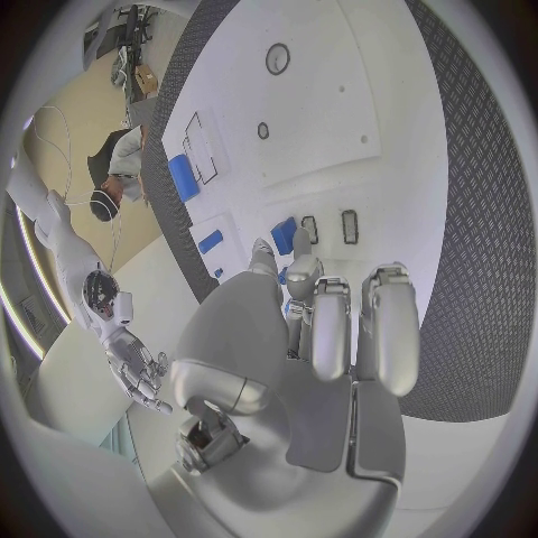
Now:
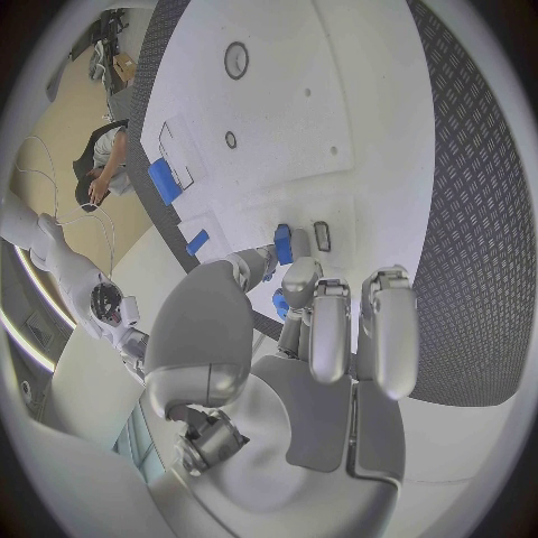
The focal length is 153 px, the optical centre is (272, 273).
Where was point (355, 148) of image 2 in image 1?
[382, 139]
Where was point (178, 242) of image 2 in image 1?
[186, 250]
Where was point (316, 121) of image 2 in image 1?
[349, 113]
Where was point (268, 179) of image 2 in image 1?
[298, 169]
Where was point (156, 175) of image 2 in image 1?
[176, 170]
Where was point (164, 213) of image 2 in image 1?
[175, 216]
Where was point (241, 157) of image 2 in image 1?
[272, 147]
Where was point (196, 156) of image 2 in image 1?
[222, 149]
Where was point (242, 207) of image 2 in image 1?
[265, 202]
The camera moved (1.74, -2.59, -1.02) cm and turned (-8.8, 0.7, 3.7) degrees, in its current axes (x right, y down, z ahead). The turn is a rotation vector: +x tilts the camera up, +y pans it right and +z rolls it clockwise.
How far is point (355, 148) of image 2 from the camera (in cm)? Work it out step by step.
Same point in image 1: (382, 139)
Lens distortion: too large to triangulate
Depth: about 6.7 cm
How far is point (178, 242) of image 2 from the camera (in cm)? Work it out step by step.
Same point in image 1: (186, 250)
Lens distortion: too large to triangulate
Depth: about 40.9 cm
